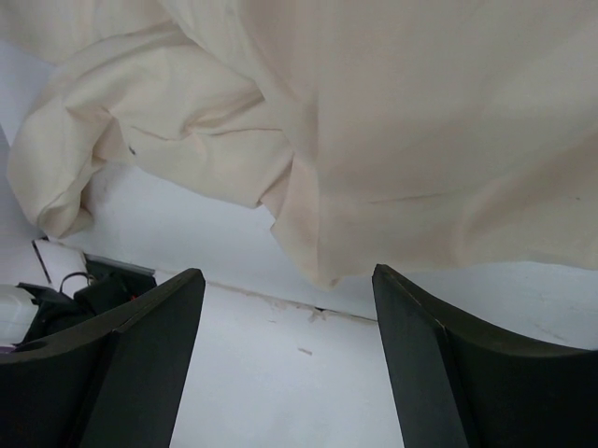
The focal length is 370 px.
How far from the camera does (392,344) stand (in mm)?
119

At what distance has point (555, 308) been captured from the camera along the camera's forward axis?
230 mm

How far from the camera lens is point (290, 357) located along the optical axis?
398 millimetres

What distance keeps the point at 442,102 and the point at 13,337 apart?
0.52 metres

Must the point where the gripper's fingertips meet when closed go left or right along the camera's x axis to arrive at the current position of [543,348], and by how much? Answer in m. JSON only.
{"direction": "right", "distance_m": 0.049}

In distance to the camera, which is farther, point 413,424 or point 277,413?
point 277,413

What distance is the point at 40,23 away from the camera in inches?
16.72

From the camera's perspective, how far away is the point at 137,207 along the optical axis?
46.1 cm

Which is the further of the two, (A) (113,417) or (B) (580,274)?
(B) (580,274)

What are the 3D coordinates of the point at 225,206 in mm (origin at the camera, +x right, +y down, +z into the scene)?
(-75, -20, 368)

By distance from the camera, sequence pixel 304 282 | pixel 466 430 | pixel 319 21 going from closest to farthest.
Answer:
pixel 466 430
pixel 319 21
pixel 304 282

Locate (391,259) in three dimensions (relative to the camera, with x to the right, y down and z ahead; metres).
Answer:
(0.057, 0.020, 0.232)

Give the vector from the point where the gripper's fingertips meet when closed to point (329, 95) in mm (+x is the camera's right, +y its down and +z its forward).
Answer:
(21, -92, 55)

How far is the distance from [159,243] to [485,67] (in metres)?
0.41

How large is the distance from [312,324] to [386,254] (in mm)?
157

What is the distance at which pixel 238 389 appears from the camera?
0.48m

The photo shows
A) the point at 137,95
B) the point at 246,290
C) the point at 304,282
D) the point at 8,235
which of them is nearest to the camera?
the point at 137,95

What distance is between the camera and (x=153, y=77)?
10.49 inches

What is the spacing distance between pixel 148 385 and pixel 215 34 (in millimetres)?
190

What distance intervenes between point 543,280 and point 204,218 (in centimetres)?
30.6

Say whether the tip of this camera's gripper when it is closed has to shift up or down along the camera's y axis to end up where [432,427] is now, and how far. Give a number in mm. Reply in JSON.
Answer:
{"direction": "down", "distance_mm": 27}

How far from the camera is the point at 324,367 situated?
37.2 cm

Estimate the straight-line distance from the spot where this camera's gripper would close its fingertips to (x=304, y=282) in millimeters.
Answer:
200

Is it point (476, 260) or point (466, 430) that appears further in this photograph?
point (476, 260)

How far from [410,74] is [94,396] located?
18.4cm

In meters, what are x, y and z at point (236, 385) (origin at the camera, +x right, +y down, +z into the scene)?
(-0.084, 0.210, 0.485)

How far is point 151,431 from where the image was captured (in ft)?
0.32
